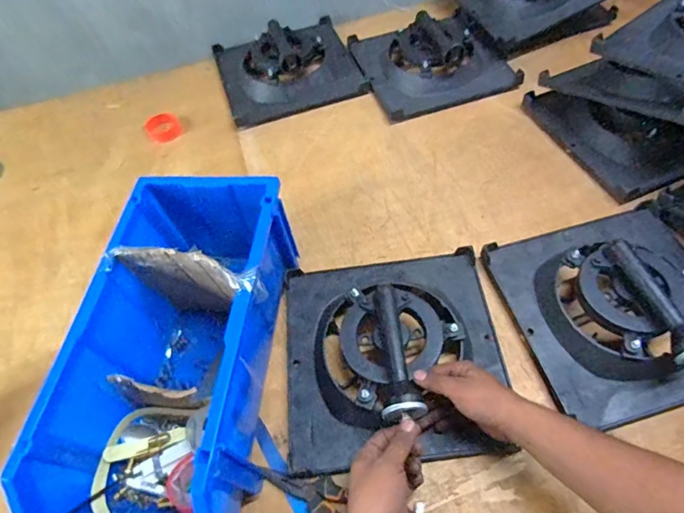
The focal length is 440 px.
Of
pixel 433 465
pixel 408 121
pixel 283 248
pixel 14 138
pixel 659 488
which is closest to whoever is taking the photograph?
pixel 659 488

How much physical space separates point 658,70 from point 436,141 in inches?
14.42

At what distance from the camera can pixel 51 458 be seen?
18.26 inches

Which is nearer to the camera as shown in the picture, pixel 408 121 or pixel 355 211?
pixel 355 211

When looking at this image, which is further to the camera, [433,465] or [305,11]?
[305,11]

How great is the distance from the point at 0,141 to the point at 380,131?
81.1cm

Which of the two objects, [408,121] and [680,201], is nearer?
[680,201]

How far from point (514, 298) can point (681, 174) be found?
0.33 meters

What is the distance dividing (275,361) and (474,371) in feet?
0.92

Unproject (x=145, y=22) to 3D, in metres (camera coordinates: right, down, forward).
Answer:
(-0.419, -0.503, 1.005)

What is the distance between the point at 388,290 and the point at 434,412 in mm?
162

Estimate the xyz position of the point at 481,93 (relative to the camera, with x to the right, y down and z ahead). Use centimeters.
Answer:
(29.0, -33.4, 91.3)

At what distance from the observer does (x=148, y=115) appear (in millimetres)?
1001

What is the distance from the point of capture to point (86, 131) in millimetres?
977

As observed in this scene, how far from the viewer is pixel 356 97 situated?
0.97 metres

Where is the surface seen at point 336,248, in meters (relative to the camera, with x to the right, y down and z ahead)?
(-0.006, -0.011, 0.742)

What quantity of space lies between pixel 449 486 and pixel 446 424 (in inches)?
2.87

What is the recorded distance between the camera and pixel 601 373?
0.56 m

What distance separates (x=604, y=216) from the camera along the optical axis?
0.71m

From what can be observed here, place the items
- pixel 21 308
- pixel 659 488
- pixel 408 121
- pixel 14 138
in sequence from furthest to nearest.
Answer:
pixel 14 138 → pixel 408 121 → pixel 21 308 → pixel 659 488

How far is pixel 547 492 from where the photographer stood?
1.676ft

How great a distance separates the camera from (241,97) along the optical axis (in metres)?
0.97

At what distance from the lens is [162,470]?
542 millimetres
